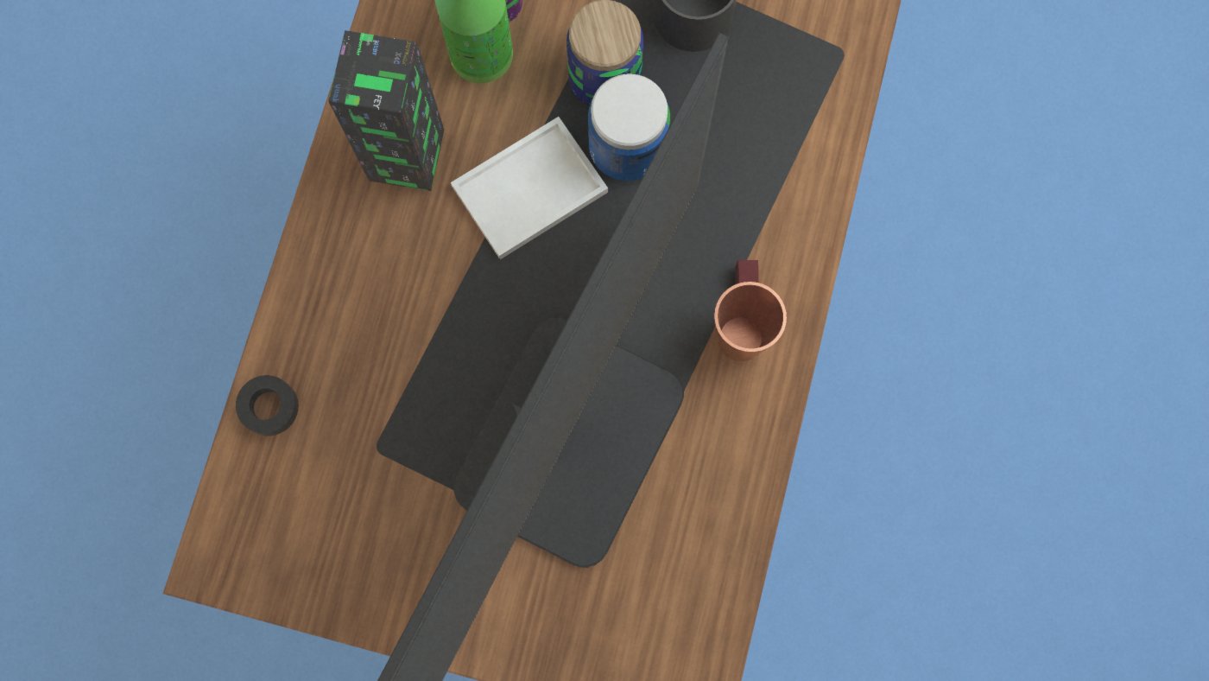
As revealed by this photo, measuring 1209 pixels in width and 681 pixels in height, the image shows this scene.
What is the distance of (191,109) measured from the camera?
88.64 inches

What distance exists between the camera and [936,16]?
2.289 meters

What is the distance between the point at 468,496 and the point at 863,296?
102.9 cm

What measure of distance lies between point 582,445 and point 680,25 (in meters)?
0.452

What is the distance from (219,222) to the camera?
2.208 metres

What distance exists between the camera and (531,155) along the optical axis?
143.3 cm

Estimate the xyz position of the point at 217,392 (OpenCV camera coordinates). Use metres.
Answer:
(-0.620, 0.084, 2.145)

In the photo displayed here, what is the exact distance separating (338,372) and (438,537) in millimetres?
201

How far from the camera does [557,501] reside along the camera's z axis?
1.345 metres

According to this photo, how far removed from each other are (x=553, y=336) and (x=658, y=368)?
0.372 ft

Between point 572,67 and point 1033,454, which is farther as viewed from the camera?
point 1033,454

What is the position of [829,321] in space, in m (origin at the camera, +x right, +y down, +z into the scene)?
(0.364, -0.030, 2.171)

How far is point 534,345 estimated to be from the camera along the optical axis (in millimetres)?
1380

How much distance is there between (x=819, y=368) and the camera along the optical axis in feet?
7.067

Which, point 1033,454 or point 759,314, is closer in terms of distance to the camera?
point 759,314

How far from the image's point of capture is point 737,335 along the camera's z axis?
1389 mm
